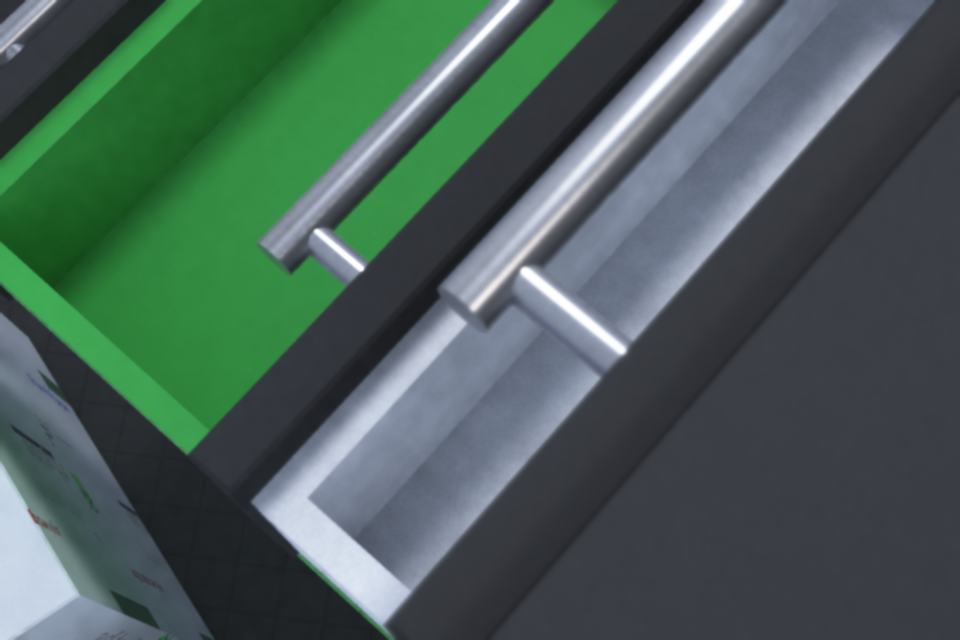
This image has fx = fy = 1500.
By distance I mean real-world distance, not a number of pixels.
(1) How far apart, point to point, are pixel (278, 476) and pixel (60, 621)?
Solution: 16.8cm
(2) What is the distance between the camera and pixel (190, 404)?
Solution: 47.1cm
(3) Depth of pixel (91, 617) from the viewer?
Solution: 45.5cm
(4) Tell me how far into the scene pixel (60, 621) sits, measured from the camera.
Solution: 43.9cm
(5) Would you say pixel (76, 306) is behind pixel (720, 375), depth-wise, from the camera's view? True or false?
Solution: true
(6) Quick one: depth of pixel (69, 419)?
Solution: 63.9cm
(7) Estimate the real-world distance between pixel (76, 306) and pixel (190, 404).
Solution: 5.1cm
